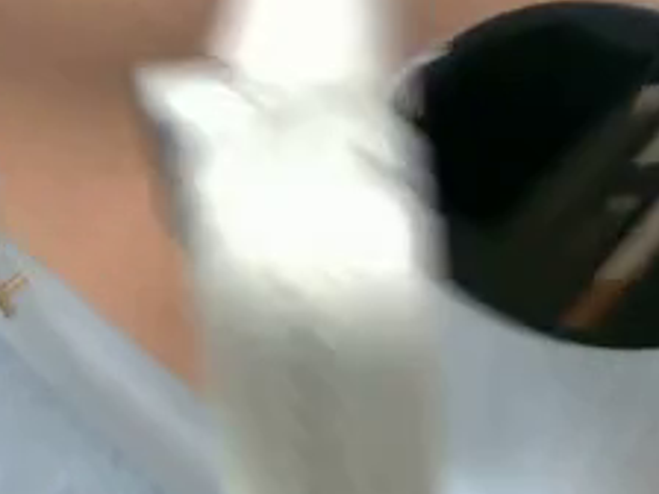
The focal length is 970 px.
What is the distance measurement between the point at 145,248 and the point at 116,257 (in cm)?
1.8

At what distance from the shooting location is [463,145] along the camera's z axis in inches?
12.82

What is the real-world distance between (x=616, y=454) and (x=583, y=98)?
0.394 feet

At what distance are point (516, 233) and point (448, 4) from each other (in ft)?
1.172

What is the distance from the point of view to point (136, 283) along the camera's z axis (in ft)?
1.755

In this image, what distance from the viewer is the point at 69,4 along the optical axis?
0.678 metres

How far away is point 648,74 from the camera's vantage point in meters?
0.329

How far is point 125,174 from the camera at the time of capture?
0.581m

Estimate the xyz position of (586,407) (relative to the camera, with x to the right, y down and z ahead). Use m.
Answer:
(0.077, 0.048, 0.298)

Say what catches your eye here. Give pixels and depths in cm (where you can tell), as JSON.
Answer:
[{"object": "holder", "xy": [575, 274], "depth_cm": 28.9}, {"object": "spoon", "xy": [304, 345]}]

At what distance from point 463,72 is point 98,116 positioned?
0.337 meters

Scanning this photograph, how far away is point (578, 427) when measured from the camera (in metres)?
0.309

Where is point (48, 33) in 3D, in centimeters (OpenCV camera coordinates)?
(-19.8, -15.0, 66.3)

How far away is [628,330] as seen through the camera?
277mm

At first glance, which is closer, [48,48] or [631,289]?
[631,289]

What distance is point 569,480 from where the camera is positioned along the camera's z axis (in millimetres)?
341

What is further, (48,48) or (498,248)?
(48,48)
